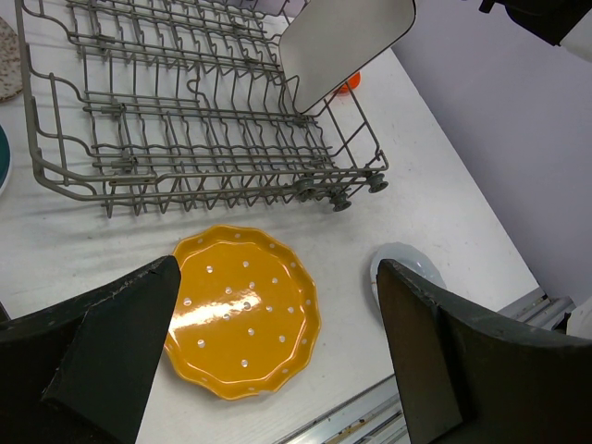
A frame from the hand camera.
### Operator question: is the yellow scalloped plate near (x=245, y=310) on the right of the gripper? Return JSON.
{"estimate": false}

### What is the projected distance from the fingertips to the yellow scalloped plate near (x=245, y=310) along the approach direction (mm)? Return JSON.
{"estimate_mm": 107}

